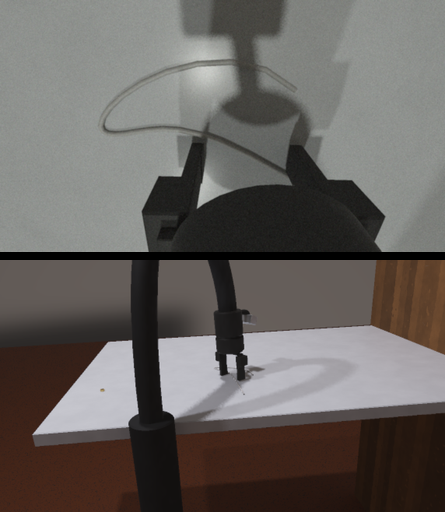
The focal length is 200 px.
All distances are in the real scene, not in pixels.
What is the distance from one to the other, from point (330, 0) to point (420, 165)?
144 mm

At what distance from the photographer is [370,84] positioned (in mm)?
133

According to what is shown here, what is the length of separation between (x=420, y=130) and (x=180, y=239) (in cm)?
18.0

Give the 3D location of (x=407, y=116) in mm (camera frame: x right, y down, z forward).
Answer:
(130, -6, 142)

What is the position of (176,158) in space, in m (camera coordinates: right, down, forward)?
(-0.034, 0.024, 0.149)

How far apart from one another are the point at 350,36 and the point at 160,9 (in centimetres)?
11.3

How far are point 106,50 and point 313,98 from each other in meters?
0.134

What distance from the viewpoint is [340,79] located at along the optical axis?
5.15 inches

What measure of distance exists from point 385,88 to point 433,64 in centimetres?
3.0

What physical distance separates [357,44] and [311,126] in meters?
0.057

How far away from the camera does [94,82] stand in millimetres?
128

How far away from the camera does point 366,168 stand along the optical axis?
0.157 metres

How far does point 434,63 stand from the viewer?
0.129m

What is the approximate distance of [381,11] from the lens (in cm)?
11.7

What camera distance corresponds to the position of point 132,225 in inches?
6.78

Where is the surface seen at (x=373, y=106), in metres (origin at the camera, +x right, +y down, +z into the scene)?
(0.103, -0.013, 0.138)

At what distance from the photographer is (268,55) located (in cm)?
12.4

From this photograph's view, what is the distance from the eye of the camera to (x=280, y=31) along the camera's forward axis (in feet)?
0.393
